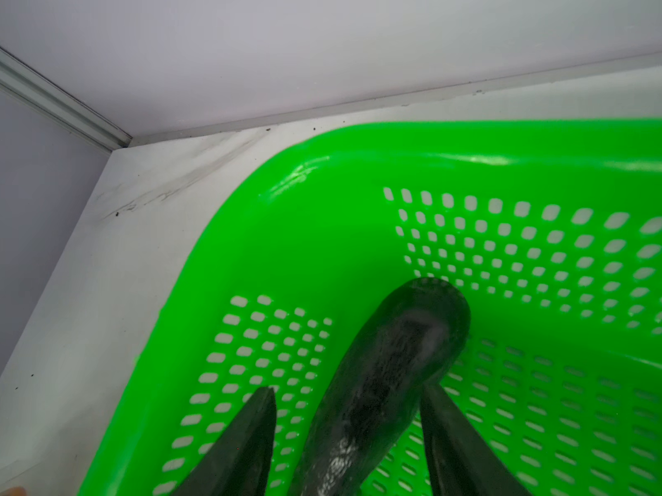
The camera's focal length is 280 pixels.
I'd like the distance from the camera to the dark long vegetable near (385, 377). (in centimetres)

12.4 centimetres

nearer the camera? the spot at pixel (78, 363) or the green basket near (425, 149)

The green basket near (425, 149)

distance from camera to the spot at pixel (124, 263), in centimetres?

31.7 centimetres

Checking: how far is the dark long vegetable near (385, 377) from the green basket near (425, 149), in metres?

0.091 metres

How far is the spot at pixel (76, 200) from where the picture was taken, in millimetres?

428 millimetres

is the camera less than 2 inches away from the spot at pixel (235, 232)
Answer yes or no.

No

